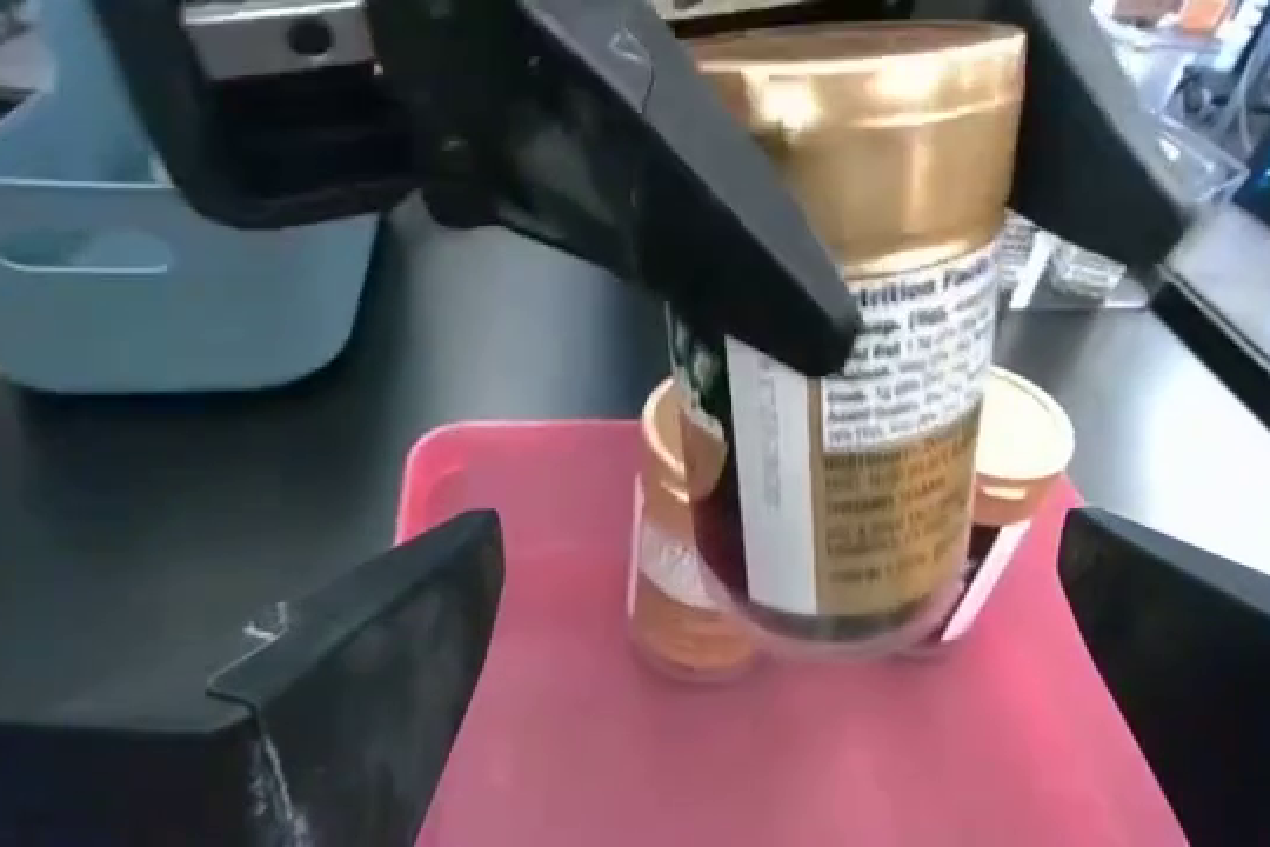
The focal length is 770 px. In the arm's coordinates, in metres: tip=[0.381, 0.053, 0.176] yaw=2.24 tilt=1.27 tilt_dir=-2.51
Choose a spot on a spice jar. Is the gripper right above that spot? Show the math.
Spice jar: pixel (885, 307)
Where the gripper would land: (803, 546)
Offset right in the image ≈ 0.005 m
Offset up in the image ≈ 0.013 m
Image right, in the arm's axes = (cos(yaw), sin(yaw)) = (cos(2.24), sin(2.24)) = (-0.620, 0.784)
Image up, in the arm's axes = (-sin(yaw), cos(yaw)) = (-0.784, -0.620)
Move = offset right × image right + offset up × image up = 0.005 × (-0.620, 0.784) + 0.013 × (-0.784, -0.620) = (-0.013, -0.004) m
Target = tip + move = (0.381, 0.053) + (-0.013, -0.004) = (0.368, 0.049) m
Length of the move = √((-0.013)² + (-0.004)²) = 0.014 m
Lined up (within 0.02 m)? 0.014 < 0.02, so yes
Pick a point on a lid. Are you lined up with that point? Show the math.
Lid: pixel (899, 147)
Where the gripper would land: (803, 546)
Offset right in the image ≈ 0.002 m
Offset up in the image ≈ 0.016 m
Image right, in the arm's axes = (cos(yaw), sin(yaw)) = (cos(2.24), sin(2.24)) = (-0.620, 0.784)
Image up, in the arm's axes = (-sin(yaw), cos(yaw)) = (-0.784, -0.620)
Move = offset right × image right + offset up × image up = 0.002 × (-0.620, 0.784) + 0.016 × (-0.784, -0.620) = (-0.014, -0.008) m
Target = tip + move = (0.381, 0.053) + (-0.014, -0.008) = (0.367, 0.045) m
Length of the move = √((-0.014)² + (-0.008)²) = 0.016 m
Lined up (within 0.02 m)? 0.016 < 0.02, so yes
